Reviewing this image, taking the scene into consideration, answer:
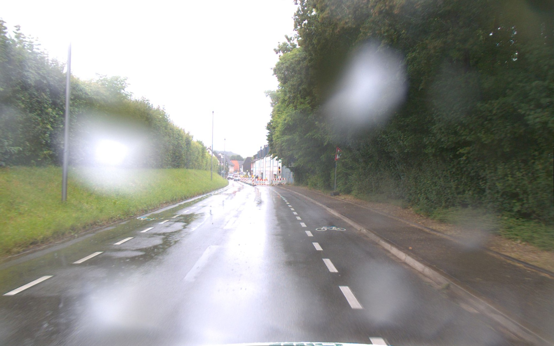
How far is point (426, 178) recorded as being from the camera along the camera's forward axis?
14.3 meters

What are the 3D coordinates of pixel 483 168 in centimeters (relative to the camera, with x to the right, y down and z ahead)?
(484, -5, 1117)

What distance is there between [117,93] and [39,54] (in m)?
7.64

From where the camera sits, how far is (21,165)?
15.5 m

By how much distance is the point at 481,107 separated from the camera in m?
9.54

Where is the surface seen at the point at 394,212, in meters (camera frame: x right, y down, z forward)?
(3.86, 1.37, 15.91)

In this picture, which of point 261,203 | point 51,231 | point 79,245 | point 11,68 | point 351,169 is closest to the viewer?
point 51,231

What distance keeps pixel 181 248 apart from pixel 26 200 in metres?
4.90

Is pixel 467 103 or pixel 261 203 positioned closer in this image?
pixel 467 103

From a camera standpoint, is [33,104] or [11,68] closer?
[11,68]

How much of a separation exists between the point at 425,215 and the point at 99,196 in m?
10.5

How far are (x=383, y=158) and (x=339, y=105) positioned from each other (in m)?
3.08

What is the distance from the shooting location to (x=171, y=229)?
12170mm

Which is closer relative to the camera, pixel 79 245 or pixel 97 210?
pixel 79 245

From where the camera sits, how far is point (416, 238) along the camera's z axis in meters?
9.94

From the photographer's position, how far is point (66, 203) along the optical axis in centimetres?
1288

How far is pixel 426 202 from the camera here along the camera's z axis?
44.0ft

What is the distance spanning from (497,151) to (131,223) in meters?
11.2

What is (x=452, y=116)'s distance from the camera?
10483 mm

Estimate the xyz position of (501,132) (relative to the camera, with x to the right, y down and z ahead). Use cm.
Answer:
(436, -71, 926)

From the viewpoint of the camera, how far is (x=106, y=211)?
13653mm

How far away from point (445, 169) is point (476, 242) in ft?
13.9

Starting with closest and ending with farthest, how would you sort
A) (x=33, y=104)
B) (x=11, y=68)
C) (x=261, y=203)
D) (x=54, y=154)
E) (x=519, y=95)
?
1. (x=519, y=95)
2. (x=11, y=68)
3. (x=33, y=104)
4. (x=54, y=154)
5. (x=261, y=203)
